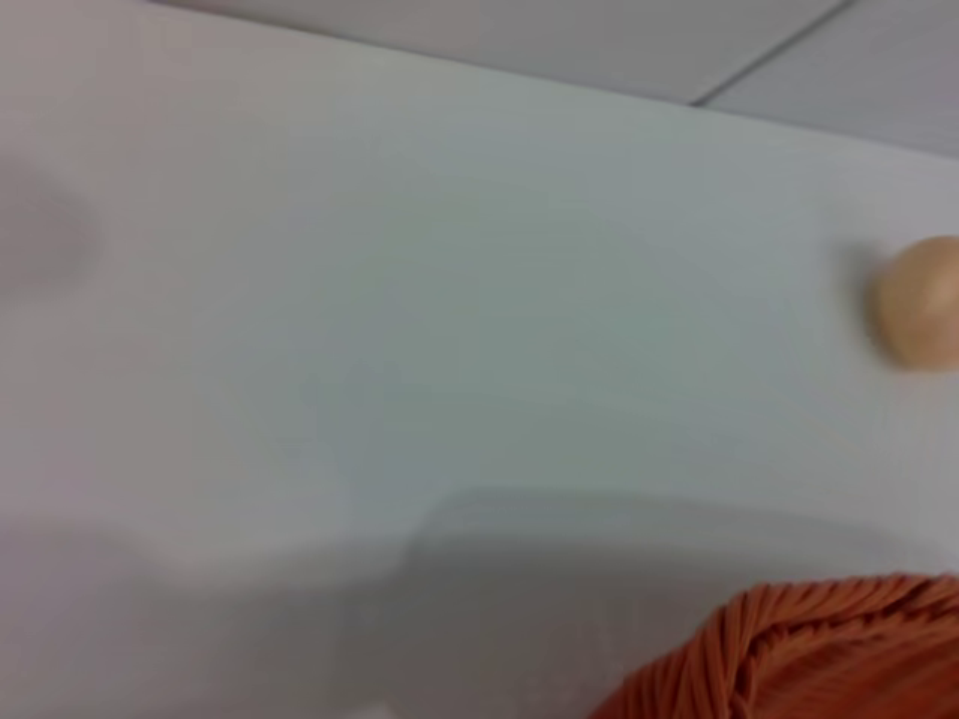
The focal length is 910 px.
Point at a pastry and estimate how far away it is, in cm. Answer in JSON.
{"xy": [920, 303], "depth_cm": 40.4}
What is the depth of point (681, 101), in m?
0.388
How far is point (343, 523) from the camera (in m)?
0.251
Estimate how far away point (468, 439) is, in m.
0.281
